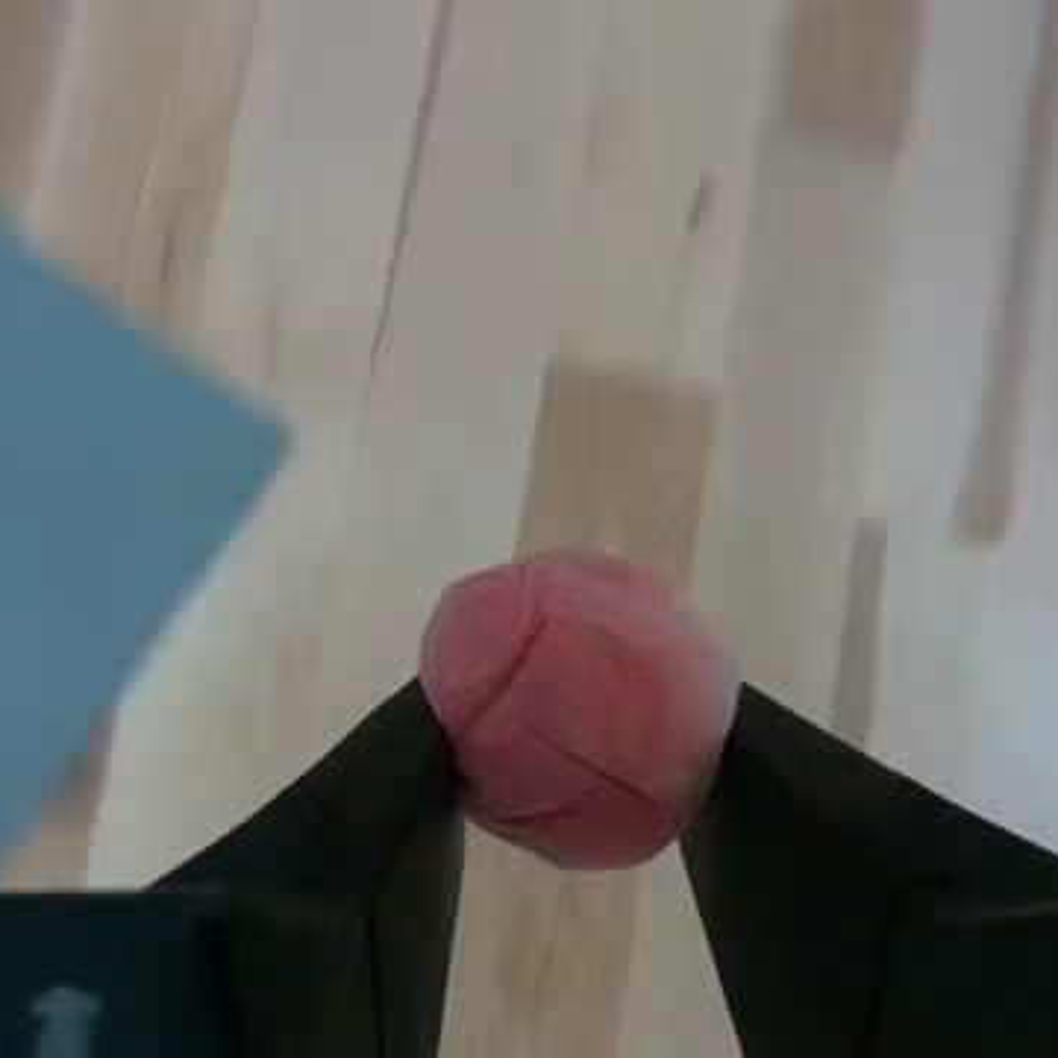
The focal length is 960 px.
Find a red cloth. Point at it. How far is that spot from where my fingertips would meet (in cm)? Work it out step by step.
Where the fingertips would meet: pixel (562, 705), depth ≈ 11.0 cm
Red cloth: pixel (577, 677), depth ≈ 8.4 cm
Forward = object depth - fingertip depth = 8.4 - 11.0 = -2.6 cm
Right of the fingertips ≈ -0.1 cm
Down from the fingertips ≈ -0.7 cm
Total distance = √(forward² + right² + down²) = √((-2.6)² + (-0.1)² + (-0.7)²) = 2.7 cm
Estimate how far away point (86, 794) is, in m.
0.221
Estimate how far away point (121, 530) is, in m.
0.225
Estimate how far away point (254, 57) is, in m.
0.237
